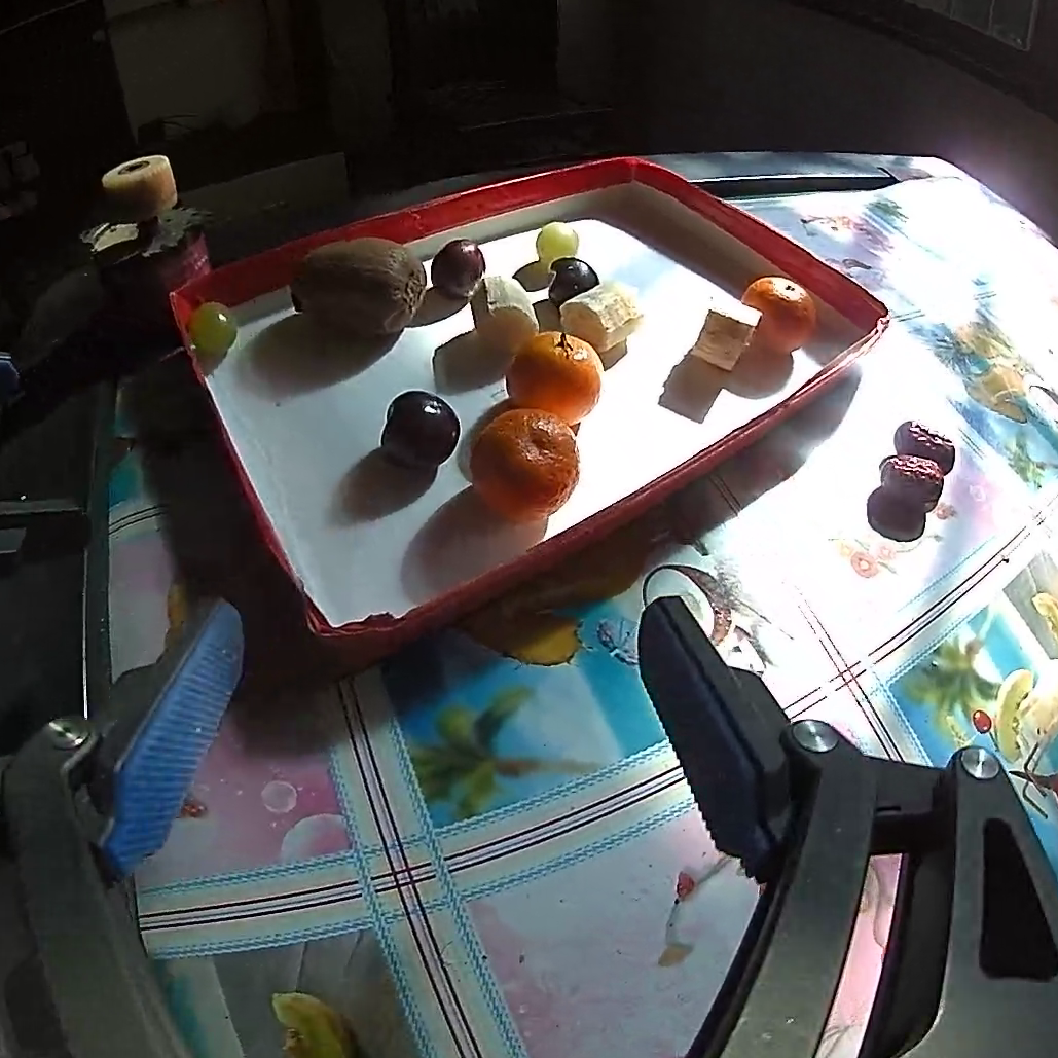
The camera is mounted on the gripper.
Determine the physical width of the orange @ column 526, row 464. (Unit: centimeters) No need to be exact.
4 centimetres

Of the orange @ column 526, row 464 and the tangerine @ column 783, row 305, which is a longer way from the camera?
The tangerine

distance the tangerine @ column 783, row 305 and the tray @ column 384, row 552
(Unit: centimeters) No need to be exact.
21 centimetres

